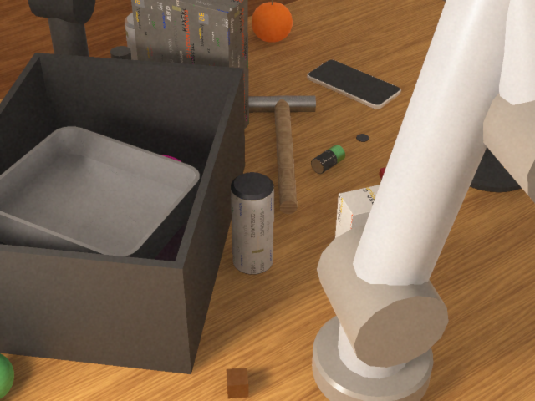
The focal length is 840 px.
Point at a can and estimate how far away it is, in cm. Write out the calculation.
Location: (252, 222)
Opposite edges: (231, 223), (272, 223)
Size in pixels = 272 - 231 = 41 px
Actual size ≈ 5.1 cm
Depth = focal length × actual size / size in pixels = 840 × 5.1 / 41 = 104.5 cm
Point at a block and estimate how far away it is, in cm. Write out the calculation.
Location: (237, 383)
Opposite edges: (226, 383), (247, 383)
Size in pixels = 247 - 226 = 21 px
Actual size ≈ 2.3 cm
Depth = focal length × actual size / size in pixels = 840 × 2.3 / 21 = 92.0 cm
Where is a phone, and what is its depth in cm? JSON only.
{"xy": [354, 83], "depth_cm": 143.7}
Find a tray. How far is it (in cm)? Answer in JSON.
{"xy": [94, 196], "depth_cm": 105.7}
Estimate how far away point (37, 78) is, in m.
1.185
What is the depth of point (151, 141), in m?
1.256
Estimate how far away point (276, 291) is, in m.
1.071
